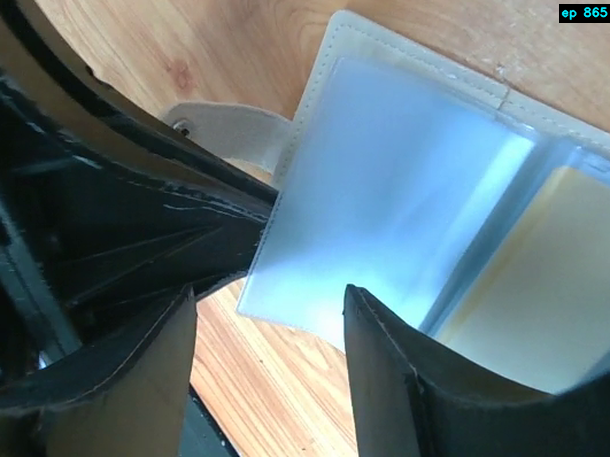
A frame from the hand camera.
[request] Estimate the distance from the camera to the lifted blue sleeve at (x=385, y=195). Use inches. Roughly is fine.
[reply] About 6 in.
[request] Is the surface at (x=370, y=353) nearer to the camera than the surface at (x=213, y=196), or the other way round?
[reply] The surface at (x=370, y=353).
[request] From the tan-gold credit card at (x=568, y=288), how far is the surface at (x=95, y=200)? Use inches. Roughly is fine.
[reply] About 5 in.
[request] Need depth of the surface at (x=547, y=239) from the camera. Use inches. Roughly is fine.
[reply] About 5 in.
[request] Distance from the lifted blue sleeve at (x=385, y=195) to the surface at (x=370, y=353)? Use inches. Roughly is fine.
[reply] About 2 in.
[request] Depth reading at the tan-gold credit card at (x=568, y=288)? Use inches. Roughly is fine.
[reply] About 5 in.
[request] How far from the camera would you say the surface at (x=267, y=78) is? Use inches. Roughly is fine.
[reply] About 7 in.
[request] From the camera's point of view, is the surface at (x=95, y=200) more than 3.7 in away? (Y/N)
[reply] Y.
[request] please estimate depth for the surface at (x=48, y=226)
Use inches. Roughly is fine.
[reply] About 5 in.
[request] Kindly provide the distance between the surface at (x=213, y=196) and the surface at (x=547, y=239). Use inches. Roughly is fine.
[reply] About 4 in.
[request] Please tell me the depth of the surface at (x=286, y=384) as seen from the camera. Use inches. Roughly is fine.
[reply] About 8 in.
